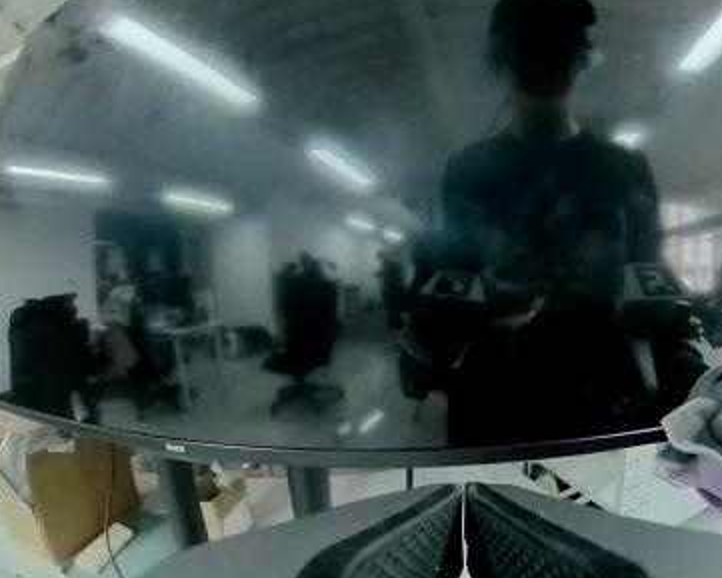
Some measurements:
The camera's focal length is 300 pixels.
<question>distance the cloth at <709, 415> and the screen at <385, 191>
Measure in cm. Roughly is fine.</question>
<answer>Roughly 29 centimetres in a straight line.</answer>
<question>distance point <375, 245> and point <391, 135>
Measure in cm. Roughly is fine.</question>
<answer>Roughly 8 centimetres in a straight line.</answer>
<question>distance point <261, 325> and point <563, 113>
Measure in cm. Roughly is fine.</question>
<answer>Roughly 28 centimetres in a straight line.</answer>
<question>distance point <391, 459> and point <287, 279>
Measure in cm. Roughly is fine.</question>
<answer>Roughly 15 centimetres in a straight line.</answer>
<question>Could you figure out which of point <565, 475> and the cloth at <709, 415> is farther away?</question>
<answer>Point <565, 475> is farther.</answer>
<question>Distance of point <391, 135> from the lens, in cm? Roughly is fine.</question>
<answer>Maybe 21 centimetres.</answer>
